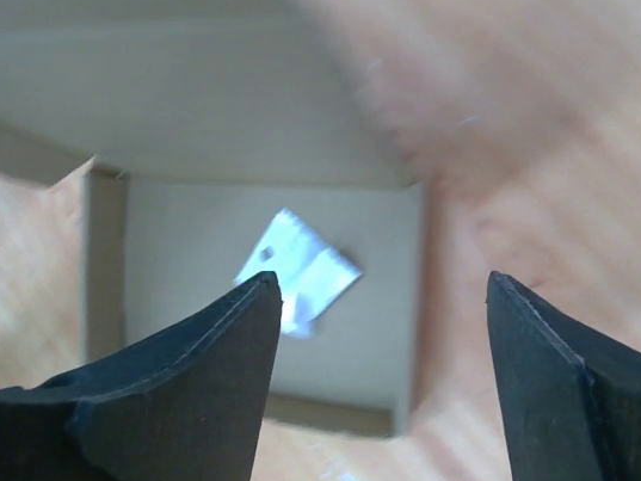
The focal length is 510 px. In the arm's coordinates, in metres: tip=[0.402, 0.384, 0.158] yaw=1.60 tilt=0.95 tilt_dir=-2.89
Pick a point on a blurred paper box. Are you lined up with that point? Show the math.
Blurred paper box: at (145, 71)
Where the gripper would land if lowered straight down: (449, 265)
Error right in the image ≈ -0.074 m
Error up in the image ≈ 0.070 m
Image right, in the arm's axes = (cos(yaw), sin(yaw)) = (cos(1.60), sin(1.60)) = (-0.029, 1.000)
Image up, in the arm's axes = (-sin(yaw), cos(yaw)) = (-1.000, -0.029)
Move = error right * image right + error up * image up = -0.074 * (-0.029, 1.000) + 0.070 * (-1.000, -0.029) = (-0.068, -0.076) m
Goal = tip + move = (0.402, 0.384) + (-0.068, -0.076) = (0.334, 0.308) m
Distance to move = sqrt((-0.068)^2 + (-0.076)^2) = 0.102 m
Lined up (within 0.02 m)? 0.102 >= 0.02, so no
